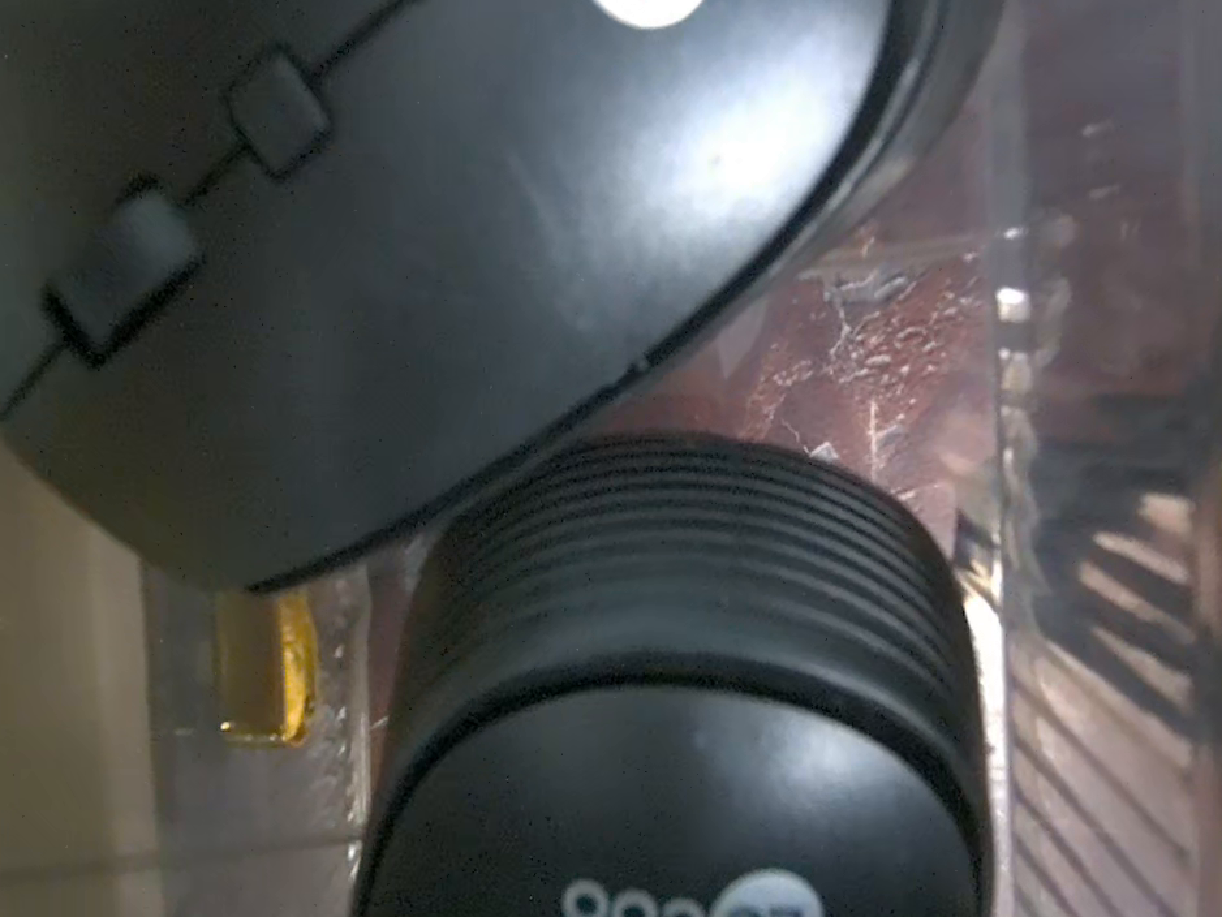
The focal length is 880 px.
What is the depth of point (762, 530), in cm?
7.8
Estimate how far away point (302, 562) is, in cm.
7.3
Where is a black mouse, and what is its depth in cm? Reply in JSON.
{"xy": [675, 875], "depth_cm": 7.1}
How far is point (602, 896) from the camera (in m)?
0.07
